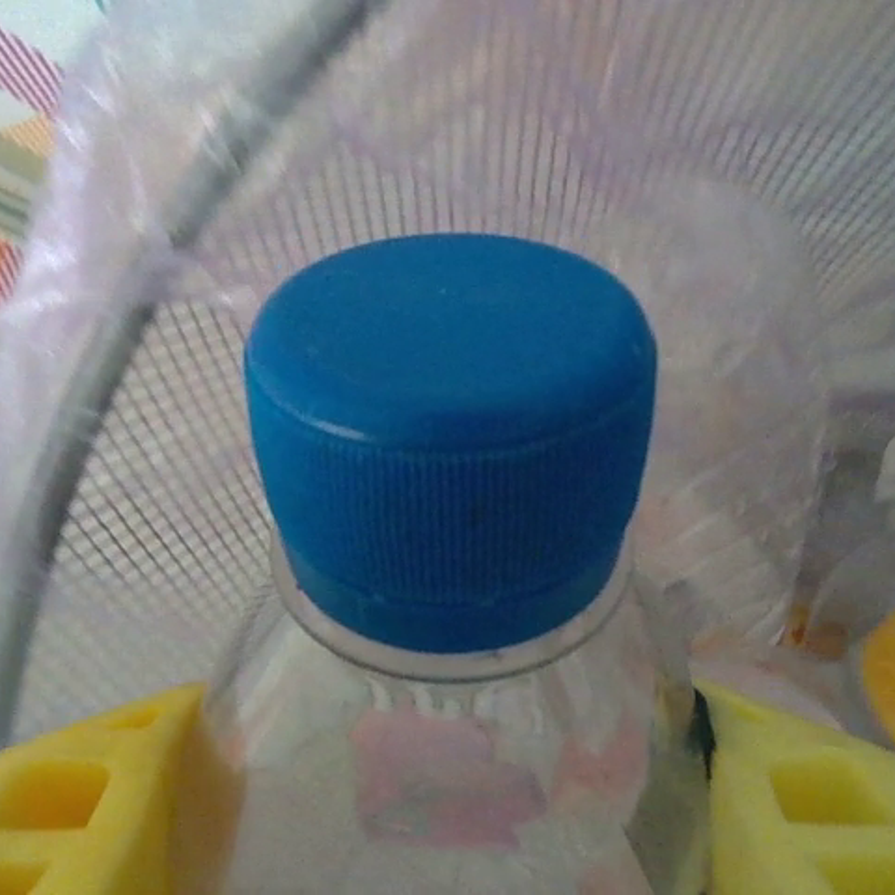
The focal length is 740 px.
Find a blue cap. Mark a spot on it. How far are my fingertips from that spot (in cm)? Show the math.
Where the fingertips would meet: at (433, 726), depth ≈ 9.3 cm
Blue cap: at (454, 383), depth ≈ 5.6 cm
Ahead = object depth − fingertip depth = 5.6 − 9.3 = -3.7 cm
Right of the fingertips ≈ 0.1 cm
Down from the fingertips ≈ -4.0 cm
Total distance = √(ahead² + right² + down²) = √((-3.7)² + 0.1² + (-4.0)²) = 5.4 cm
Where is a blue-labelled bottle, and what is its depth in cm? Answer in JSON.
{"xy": [444, 709], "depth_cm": 6.5}
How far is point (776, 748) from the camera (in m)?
0.07
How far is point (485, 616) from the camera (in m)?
0.06
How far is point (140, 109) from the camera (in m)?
0.12
